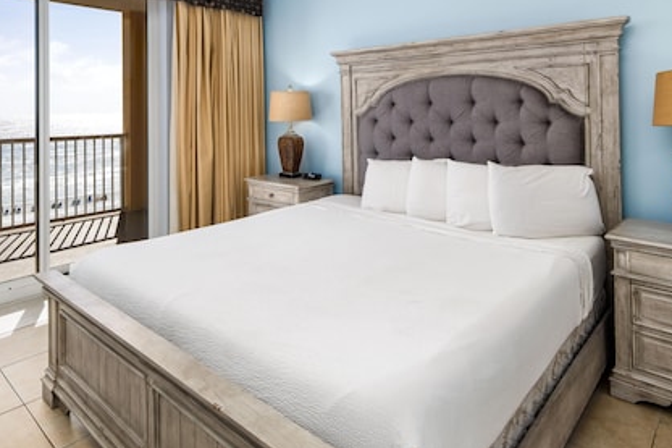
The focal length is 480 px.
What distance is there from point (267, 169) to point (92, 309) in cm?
306

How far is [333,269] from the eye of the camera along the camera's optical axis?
75.1 inches

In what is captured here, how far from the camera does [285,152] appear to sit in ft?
13.7

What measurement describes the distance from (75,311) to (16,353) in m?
1.28

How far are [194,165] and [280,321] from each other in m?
3.06

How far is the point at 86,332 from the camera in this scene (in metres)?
1.87

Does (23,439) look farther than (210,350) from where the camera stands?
Yes

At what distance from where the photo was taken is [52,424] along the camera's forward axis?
2107mm

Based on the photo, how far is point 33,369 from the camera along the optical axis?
2.60 metres

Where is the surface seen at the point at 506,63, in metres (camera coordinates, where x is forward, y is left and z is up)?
(2.88, -1.02, 0.95)

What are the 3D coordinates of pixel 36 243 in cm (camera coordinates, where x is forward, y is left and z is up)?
(359, 219, -14)

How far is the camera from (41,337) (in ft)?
9.87

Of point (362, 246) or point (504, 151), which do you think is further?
point (504, 151)

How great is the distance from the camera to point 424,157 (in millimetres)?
3275

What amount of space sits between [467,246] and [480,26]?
5.36ft

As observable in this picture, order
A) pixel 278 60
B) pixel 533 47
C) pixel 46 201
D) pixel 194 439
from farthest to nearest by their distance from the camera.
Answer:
pixel 278 60, pixel 46 201, pixel 533 47, pixel 194 439

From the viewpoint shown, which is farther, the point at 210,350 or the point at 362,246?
the point at 362,246

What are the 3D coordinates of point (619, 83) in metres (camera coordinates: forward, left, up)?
(2.54, -1.51, 0.74)

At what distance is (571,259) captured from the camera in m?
2.02

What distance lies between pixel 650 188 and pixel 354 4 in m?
2.51

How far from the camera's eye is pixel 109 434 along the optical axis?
1.78 m

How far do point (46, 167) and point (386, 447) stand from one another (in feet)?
11.3

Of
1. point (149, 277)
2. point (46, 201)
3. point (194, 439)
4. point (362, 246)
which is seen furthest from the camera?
point (46, 201)
